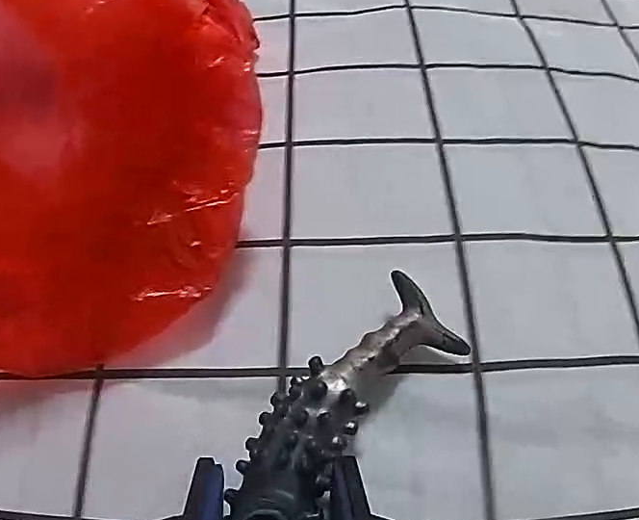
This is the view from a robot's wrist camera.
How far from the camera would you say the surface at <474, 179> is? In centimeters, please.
17.2 centimeters
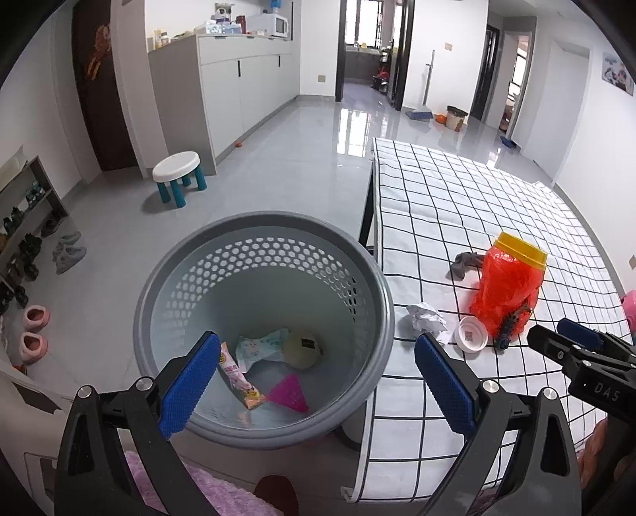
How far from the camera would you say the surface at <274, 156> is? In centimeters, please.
140.9 centimeters
